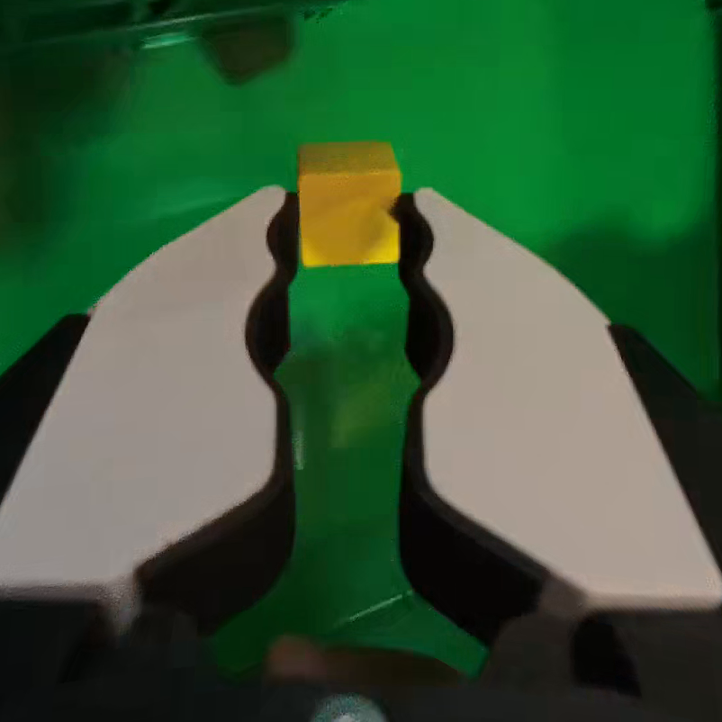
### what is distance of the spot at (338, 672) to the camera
23.6 cm

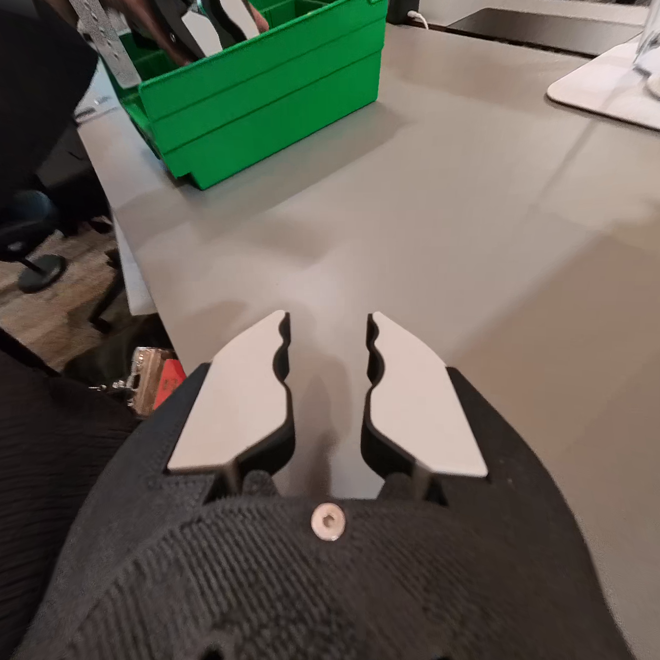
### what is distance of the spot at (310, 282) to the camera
23.1 cm

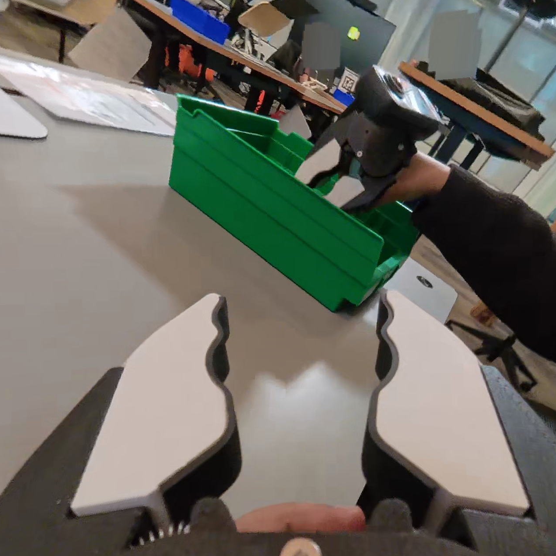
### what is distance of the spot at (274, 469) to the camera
20.6 cm

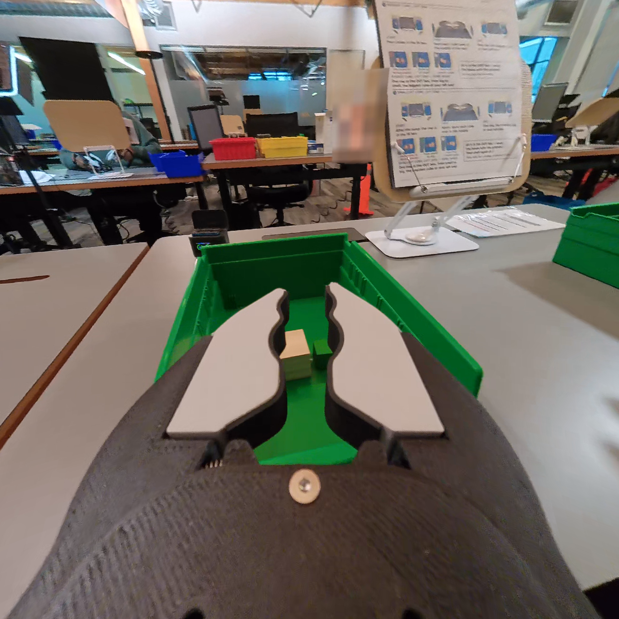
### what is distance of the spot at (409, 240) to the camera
61.5 cm

